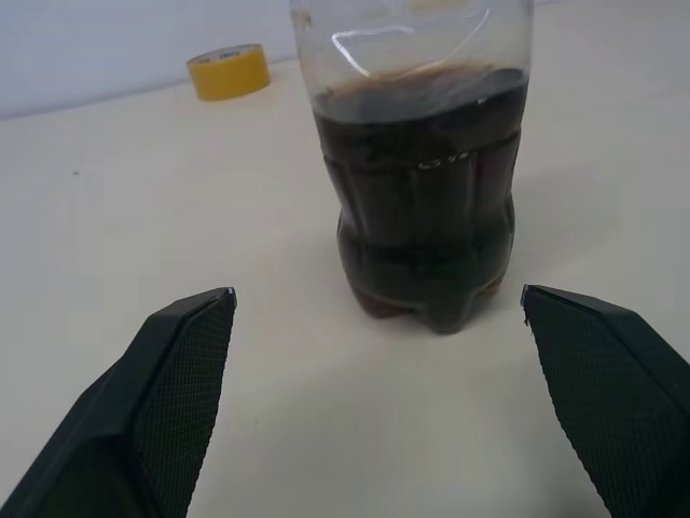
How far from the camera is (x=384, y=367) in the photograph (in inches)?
5.73

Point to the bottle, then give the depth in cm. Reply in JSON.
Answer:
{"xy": [424, 204], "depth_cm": 12.5}

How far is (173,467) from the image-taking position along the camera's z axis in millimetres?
66

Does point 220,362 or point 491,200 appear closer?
point 220,362

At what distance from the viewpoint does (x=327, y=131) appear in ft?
0.40

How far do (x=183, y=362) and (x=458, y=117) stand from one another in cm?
8.8

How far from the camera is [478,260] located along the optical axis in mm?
139

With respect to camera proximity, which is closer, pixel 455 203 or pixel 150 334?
pixel 150 334

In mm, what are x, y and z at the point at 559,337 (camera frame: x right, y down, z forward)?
(45, 16, 87)

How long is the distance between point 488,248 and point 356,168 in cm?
5.2

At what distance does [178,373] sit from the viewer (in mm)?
69

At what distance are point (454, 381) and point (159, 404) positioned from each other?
98mm

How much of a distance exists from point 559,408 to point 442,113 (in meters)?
0.07

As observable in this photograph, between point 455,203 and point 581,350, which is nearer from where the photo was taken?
point 581,350

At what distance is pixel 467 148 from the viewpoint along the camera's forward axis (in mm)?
115

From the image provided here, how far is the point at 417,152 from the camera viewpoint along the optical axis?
0.373 ft

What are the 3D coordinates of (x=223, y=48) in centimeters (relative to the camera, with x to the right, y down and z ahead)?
(-15.9, -28.1, 54.7)

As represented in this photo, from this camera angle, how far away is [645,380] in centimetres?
6.3
